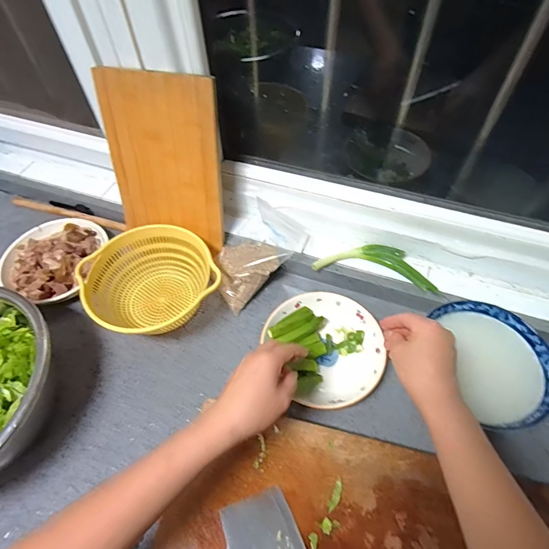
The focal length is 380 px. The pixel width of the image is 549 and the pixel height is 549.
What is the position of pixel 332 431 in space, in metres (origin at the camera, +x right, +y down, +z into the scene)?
(0.073, 0.198, 0.475)

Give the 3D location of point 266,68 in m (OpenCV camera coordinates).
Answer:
(-0.020, -0.498, 0.908)

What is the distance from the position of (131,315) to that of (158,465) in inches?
13.25

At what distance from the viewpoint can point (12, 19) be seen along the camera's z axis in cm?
68.4

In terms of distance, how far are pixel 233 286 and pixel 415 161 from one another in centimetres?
45.8

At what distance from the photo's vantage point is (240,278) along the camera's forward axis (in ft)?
1.934

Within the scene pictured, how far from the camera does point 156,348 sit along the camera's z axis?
57.1 centimetres

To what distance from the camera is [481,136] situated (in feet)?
1.773

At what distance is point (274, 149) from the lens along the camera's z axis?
29.42 inches

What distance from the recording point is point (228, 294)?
0.600 m

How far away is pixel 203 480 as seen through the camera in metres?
0.444

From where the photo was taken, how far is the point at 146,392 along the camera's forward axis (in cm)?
53.5

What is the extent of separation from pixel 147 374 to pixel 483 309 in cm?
49.6

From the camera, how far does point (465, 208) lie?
1.823 feet

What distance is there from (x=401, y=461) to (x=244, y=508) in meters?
0.193

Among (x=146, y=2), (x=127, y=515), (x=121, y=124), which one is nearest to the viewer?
(x=127, y=515)

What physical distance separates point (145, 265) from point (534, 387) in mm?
599

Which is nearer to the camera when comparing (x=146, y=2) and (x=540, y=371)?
(x=146, y=2)

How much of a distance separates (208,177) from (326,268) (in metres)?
0.230

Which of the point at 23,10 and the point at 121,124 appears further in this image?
the point at 23,10

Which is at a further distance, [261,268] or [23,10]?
[23,10]

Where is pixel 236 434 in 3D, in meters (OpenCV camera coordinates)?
(-0.036, 0.149, 0.350)

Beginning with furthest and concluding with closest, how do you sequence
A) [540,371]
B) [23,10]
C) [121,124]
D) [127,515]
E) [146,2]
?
[23,10] > [121,124] > [540,371] > [146,2] > [127,515]
